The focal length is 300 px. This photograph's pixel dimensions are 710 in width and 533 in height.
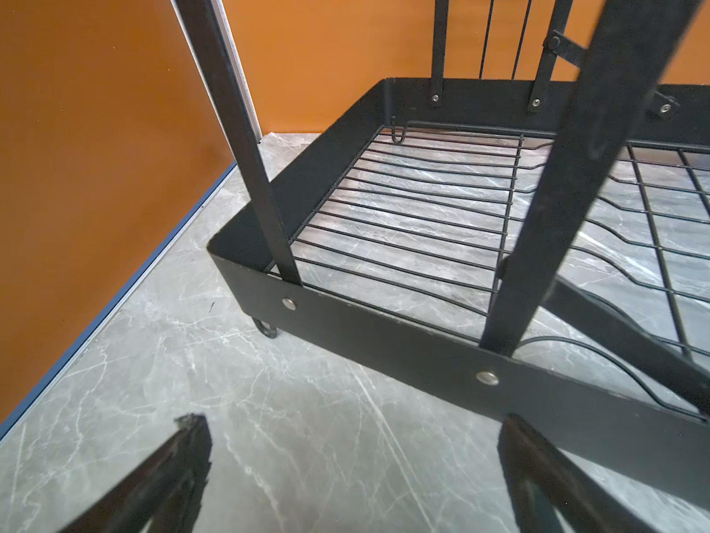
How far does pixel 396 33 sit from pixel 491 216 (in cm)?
24.9

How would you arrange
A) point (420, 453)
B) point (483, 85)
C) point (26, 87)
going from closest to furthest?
1. point (420, 453)
2. point (26, 87)
3. point (483, 85)

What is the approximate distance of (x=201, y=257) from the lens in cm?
27.2

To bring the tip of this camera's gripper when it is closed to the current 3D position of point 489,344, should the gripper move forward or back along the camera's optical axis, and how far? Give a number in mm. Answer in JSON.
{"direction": "forward", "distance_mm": 19}

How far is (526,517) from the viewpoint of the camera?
0.276ft

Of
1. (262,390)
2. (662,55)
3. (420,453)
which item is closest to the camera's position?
(662,55)

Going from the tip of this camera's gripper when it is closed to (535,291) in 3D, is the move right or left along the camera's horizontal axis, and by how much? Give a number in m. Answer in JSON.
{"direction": "right", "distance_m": 0.054}

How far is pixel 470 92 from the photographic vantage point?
306 mm

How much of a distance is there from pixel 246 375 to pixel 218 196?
22.0 centimetres

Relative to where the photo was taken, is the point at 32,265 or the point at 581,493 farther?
the point at 32,265

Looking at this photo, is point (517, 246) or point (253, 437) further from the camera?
point (253, 437)

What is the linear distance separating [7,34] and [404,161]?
0.339 meters

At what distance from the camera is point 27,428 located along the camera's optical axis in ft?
0.611

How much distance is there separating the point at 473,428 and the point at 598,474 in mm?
55

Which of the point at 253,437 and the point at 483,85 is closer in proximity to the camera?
the point at 253,437

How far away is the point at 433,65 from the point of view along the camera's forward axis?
0.987 feet

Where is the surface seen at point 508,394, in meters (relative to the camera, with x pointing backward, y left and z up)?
(-0.125, -0.064, -0.050)

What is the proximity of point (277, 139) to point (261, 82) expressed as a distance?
0.279 ft

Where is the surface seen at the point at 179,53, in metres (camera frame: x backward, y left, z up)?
(-0.360, 0.214, 0.242)

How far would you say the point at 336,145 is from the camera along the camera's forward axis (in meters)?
0.272

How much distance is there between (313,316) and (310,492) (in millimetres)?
80

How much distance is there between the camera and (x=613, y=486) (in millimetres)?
137

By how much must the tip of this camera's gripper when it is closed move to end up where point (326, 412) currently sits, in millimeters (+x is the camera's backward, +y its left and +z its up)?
(-77, 16, -29)

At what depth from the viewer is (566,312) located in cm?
9.1

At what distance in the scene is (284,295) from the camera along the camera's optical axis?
0.158 metres

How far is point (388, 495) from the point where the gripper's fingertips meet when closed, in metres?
0.074

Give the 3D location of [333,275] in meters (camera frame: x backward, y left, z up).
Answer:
(-0.239, 0.017, -0.007)
